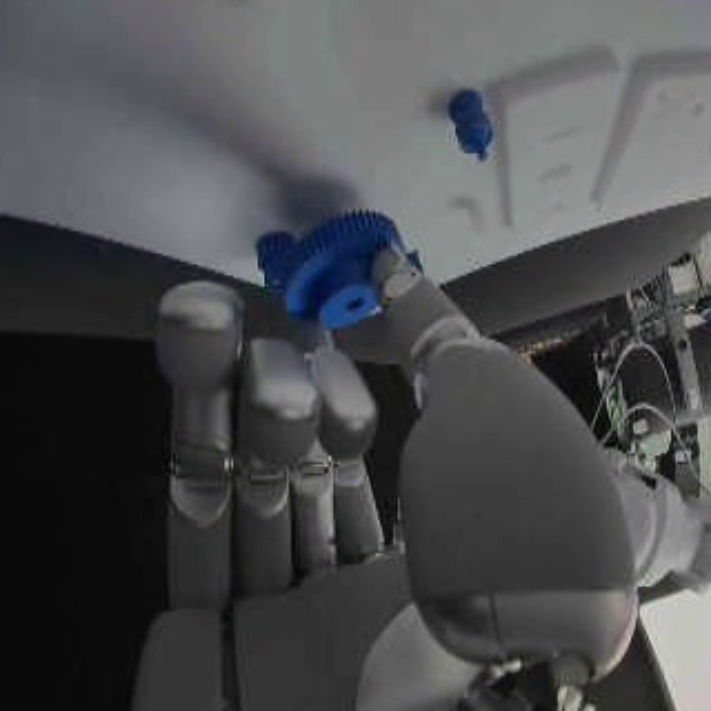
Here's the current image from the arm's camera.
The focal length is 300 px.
proximity winner point 454,272 vs point 325,178 ... point 325,178
distance point 221,143 to point 594,178 (centimeters) ... 19
point 234,145 ↔ point 454,272 distance (centimeters) ... 20
